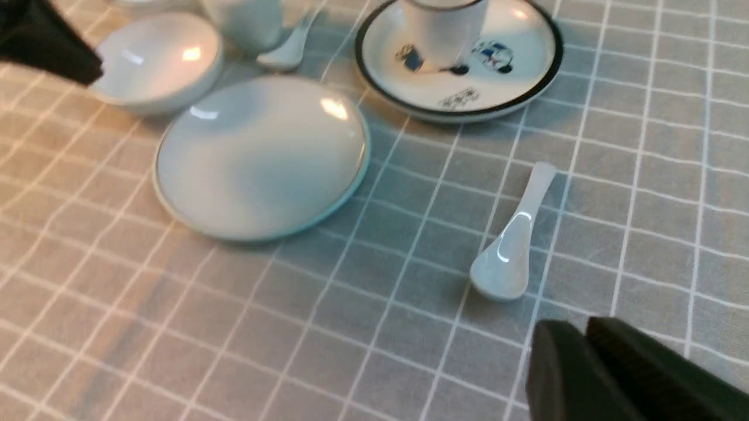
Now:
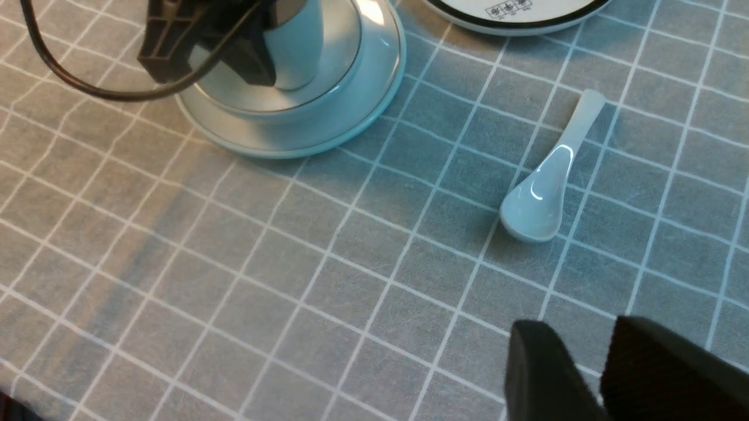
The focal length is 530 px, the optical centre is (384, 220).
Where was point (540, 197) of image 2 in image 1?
[507, 260]
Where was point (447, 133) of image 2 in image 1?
[415, 208]
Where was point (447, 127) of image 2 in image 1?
[414, 203]
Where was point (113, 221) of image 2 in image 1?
[96, 310]
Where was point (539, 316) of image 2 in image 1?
[517, 372]
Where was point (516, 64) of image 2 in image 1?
[471, 145]
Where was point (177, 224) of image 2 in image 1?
[159, 308]
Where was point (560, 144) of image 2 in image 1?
[519, 211]
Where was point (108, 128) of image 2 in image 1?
[93, 225]
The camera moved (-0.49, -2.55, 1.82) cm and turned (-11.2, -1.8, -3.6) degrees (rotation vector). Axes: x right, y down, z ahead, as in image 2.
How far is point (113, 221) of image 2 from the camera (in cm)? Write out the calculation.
Match in image 1: (96, 310)
Lens distortion: small
Corrected for the turn = (96, 310) rotated by (11.2, 1.8, 3.6) degrees = (118, 188)
Parallax in y = 188 - 221 = -33 px
Pixels from centre = 188 - 220 = -32 px
Depth = (focal length · move down - pixels from centre · move ahead) / parallax = (530 · (-2.55) - (-32) · 1.82) / (-33) = (-1351.5 - (-58.24)) / (-33) = -1293.26 / (-33) = 39.2 cm
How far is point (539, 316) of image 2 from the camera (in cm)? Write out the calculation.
Match in image 1: (517, 372)
Lens distortion: small
Corrected for the turn = (517, 372) rotated by (11.2, 1.8, 3.6) degrees = (523, 274)
Parallax in y = 274 - 316 = -42 px
Pixels from centre = 274 - 220 = 54 px
Depth = (focal length · move down - pixels from centre · move ahead) / parallax = (530 · (-2.55) - 54 · 1.82) / (-42) = (-1351.5 - 98.28) / (-42) = -1449.78 / (-42) = 34.5 cm
